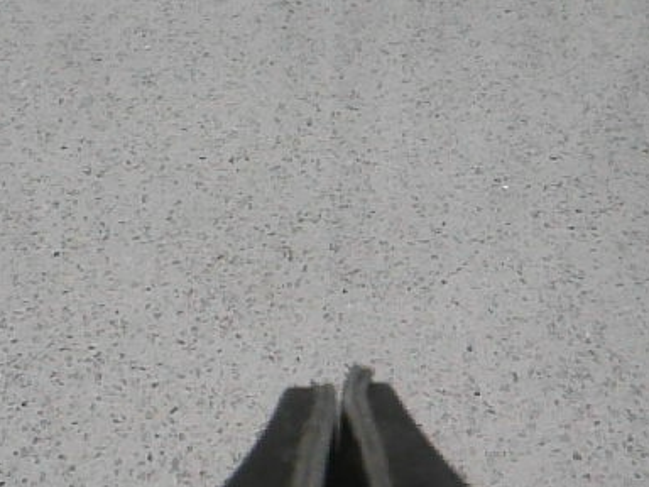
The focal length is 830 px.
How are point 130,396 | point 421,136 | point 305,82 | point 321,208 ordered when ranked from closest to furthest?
point 130,396 < point 321,208 < point 421,136 < point 305,82

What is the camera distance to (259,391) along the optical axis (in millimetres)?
306

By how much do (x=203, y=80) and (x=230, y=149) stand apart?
0.177 feet

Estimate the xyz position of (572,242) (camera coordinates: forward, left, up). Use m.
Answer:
(0.353, -0.106, 0.000)

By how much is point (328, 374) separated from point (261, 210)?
0.09 metres

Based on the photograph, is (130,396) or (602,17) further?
(602,17)

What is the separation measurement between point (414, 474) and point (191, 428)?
0.712 feet

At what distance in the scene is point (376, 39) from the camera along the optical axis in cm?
44.6

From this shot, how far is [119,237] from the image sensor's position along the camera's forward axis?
355 millimetres

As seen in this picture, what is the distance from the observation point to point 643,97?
41.5cm

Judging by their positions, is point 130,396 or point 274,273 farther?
point 274,273

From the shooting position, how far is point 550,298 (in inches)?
13.14

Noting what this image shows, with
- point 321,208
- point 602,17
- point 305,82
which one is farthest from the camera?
point 602,17

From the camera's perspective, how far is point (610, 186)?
0.38m

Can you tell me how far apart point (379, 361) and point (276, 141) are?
130 millimetres

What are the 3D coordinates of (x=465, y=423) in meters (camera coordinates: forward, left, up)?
(0.298, -0.051, -0.065)

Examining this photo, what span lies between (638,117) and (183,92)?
0.23 m

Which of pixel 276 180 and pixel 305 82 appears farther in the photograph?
pixel 305 82

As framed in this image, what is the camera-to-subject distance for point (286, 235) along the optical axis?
13.99 inches

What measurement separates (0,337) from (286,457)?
254 millimetres

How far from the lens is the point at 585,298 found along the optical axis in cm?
33.4

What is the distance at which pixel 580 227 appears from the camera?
35.8 centimetres

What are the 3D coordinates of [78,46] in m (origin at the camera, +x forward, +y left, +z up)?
(0.441, 0.129, 0.104)
